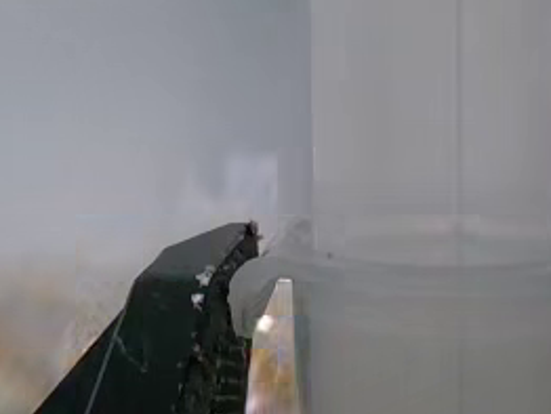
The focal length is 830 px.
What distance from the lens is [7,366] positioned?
437 mm

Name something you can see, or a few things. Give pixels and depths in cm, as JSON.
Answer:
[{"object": "syringe", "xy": [461, 309], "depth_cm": 7.5}]

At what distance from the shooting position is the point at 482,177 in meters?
0.077

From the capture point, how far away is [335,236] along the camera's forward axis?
0.276ft

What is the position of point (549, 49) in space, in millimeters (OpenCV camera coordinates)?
(26, -15, 76)

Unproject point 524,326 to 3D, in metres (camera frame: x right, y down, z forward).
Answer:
(0.023, 0.011, 0.075)

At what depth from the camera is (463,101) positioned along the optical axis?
3.01 inches

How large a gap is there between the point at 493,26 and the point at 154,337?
4.2 cm

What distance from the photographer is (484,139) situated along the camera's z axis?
7.7 cm

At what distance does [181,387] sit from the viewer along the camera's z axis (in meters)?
0.072

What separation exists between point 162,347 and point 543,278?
0.115 ft

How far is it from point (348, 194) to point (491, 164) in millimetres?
15

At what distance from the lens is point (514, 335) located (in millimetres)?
75

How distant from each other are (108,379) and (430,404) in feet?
0.097

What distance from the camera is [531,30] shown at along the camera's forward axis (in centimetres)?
7.5
